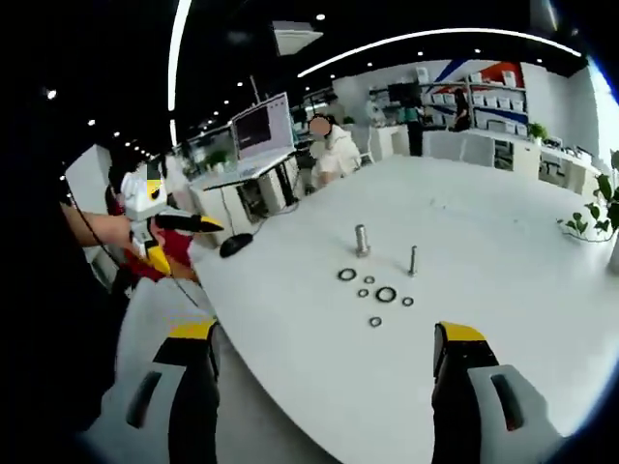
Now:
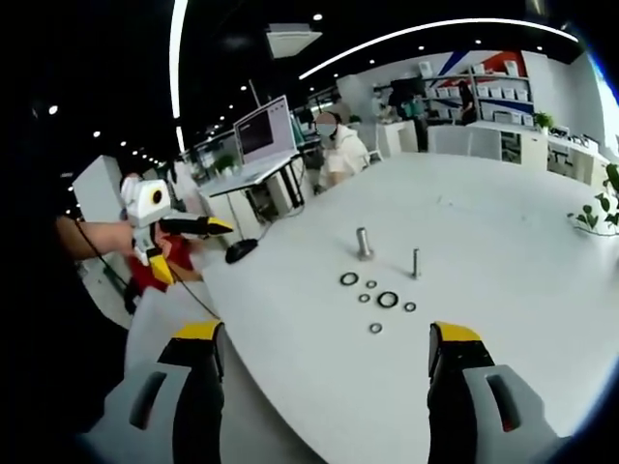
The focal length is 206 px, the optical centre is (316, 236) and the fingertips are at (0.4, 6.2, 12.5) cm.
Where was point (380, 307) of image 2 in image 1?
[379, 302]
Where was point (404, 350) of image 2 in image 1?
[404, 343]
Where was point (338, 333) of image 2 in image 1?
[338, 327]
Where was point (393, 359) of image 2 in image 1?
[393, 352]
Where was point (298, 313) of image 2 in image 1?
[296, 308]
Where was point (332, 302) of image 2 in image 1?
[329, 297]
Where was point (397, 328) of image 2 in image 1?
[396, 321]
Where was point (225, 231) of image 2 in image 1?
[216, 229]
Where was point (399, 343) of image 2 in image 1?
[399, 336]
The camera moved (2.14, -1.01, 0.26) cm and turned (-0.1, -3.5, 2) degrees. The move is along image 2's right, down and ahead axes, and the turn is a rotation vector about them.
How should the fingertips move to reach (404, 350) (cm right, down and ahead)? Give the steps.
In image 1: (404, 343)
Lens distortion: noticeable, but triangulation still works here
Corrected for the turn = (404, 343) rotated by (0.1, 3.5, -2) degrees = (423, 342)
Disparity in x = 423 - 404 = 19 px
Pixels from centre = 423 - 316 = 107 px
Depth = (focal length * move right - pixels from centre * move ahead) / disparity = (206 * 2.14 - 107 * 0.26) / 19 = (440.84 - 27.82) / 19 = 413.02 / 19 = 21.7 cm
Right of the camera ≈ 11.3 cm
Down from the camera ≈ 14.6 cm
From the fingertips = (right, down, depth) - fingertips = (11.3, 14.6, 21.7) - (0.4, 6.2, 12.5) = (10.9, 8.4, 9.2) cm
Between the fingers? no
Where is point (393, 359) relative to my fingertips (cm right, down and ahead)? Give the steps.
In image 1: (393, 352)
Lens distortion: noticeable, but triangulation still works here
Corrected for the turn = (393, 352) rotated by (0.1, 3.5, -2) degrees = (412, 351)
Disparity in x = 412 - 393 = 19 px
Pixels from centre = 412 - 316 = 96 px
Depth = (focal length * move right - pixels from centre * move ahead) / disparity = (206 * 2.14 - 96 * 0.26) / 19 = (440.84 - 24.96) / 19 = 415.88 / 19 = 21.9 cm
Right of the camera ≈ 9.9 cm
Down from the camera ≈ 15.9 cm
From the fingertips = (right, down, depth) - fingertips = (9.9, 15.9, 21.9) - (0.4, 6.2, 12.5) = (9.5, 9.7, 9.4) cm
Between the fingers? no
